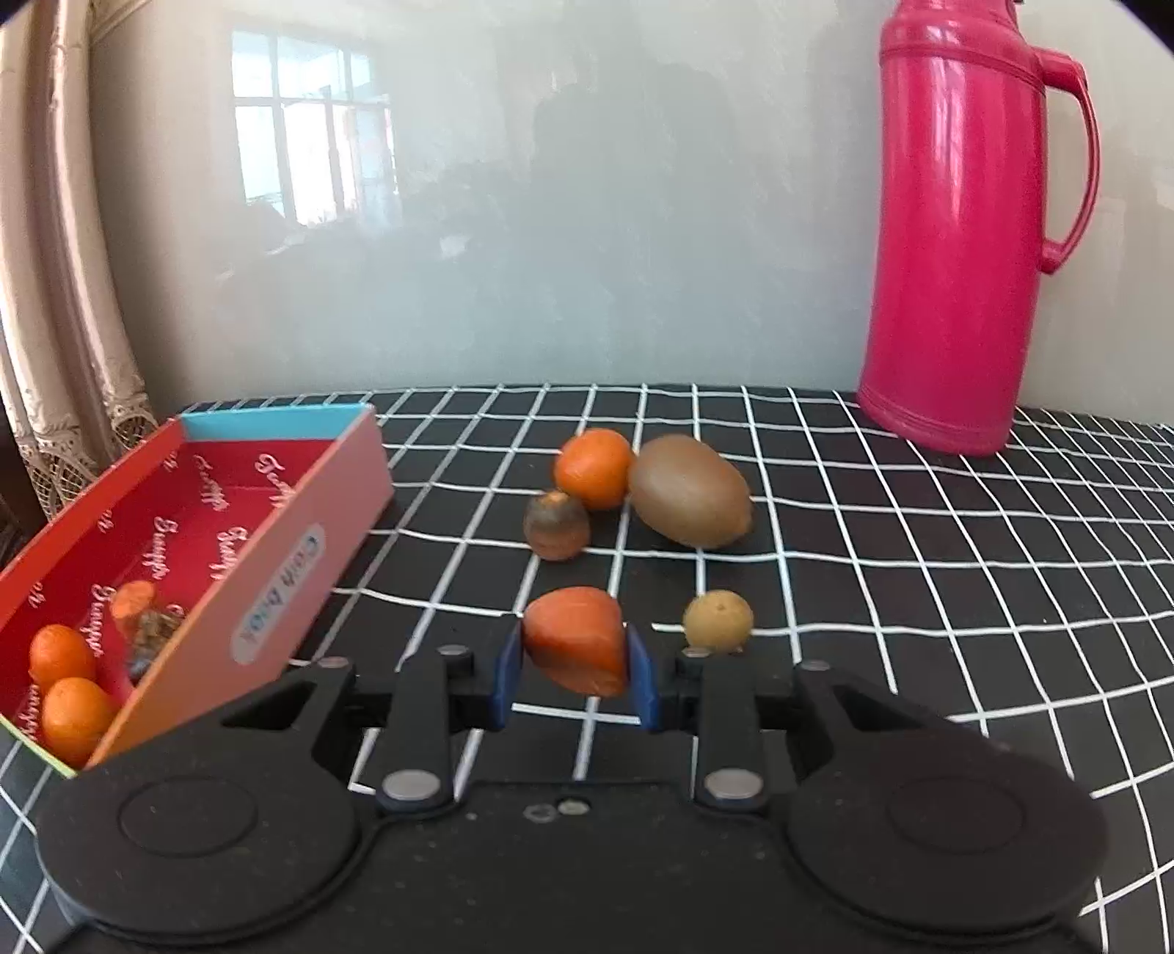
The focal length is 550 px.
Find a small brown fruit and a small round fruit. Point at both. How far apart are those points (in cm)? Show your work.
Small brown fruit: at (556, 525), depth ≈ 25.1 cm
Small round fruit: at (719, 621), depth ≈ 18.9 cm
Gap in the image plane ≈ 6.8 cm
Depth gap = 25.1 - 18.9 = 6.2 cm
Distance = √(gap in the image plane² + depth gap²) = √(6.8² + 6.2²) = 9.2 cm
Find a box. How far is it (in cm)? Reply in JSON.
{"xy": [242, 514], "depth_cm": 30.0}
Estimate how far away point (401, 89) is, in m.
0.35
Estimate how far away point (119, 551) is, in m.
0.25
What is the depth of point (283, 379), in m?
0.52
